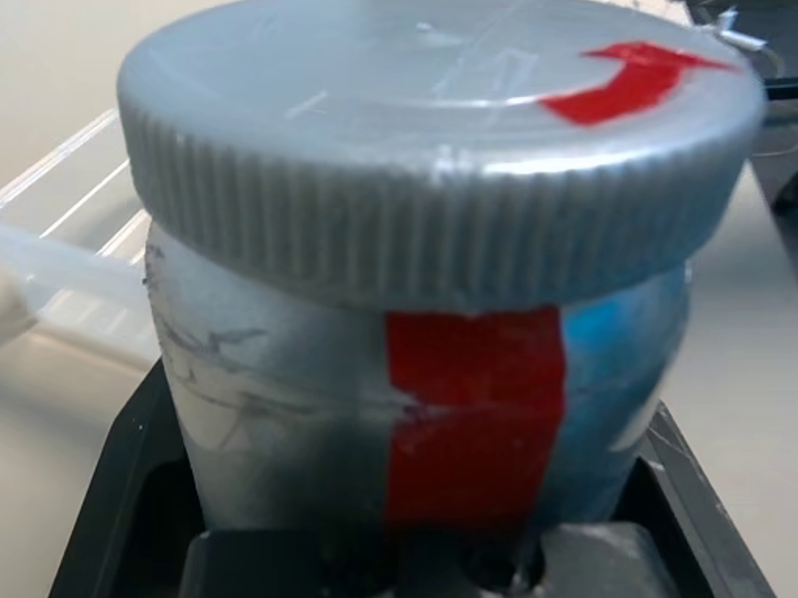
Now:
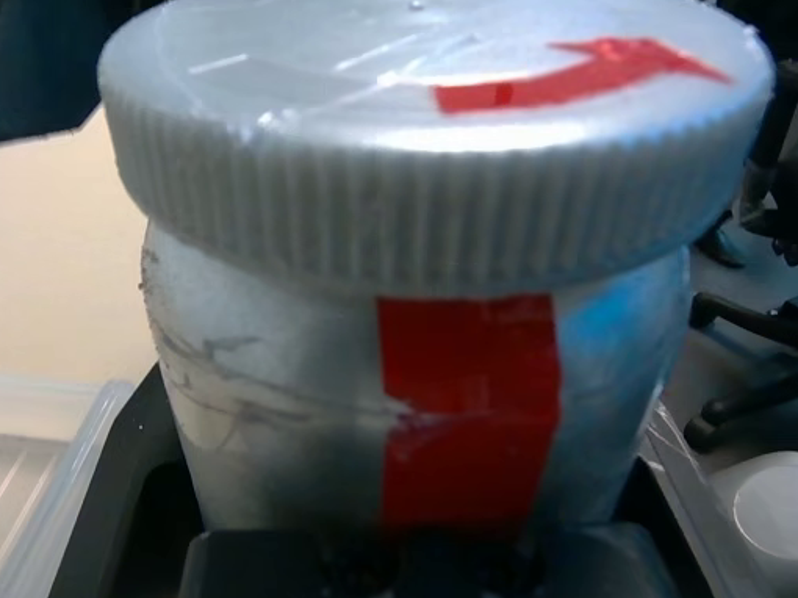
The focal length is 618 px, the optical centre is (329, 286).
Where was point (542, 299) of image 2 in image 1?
on the gripper
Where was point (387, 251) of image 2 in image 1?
moved
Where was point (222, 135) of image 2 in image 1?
moved
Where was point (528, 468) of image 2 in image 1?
on the gripper
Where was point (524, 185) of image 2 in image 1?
moved
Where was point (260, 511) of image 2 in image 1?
on the gripper
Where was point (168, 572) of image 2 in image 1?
on the gripper
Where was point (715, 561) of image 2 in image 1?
on the gripper
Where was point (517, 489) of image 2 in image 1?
on the gripper
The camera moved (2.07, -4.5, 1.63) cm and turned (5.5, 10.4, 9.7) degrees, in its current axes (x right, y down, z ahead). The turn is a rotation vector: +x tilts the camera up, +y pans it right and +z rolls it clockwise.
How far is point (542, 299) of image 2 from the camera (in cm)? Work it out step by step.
In image 1: it moves with the camera, so can't triangulate
Depth ≈ 5.3 cm
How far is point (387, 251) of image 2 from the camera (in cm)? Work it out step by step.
In image 1: it moved, so can't triangulate
Depth ≈ 4.8 cm
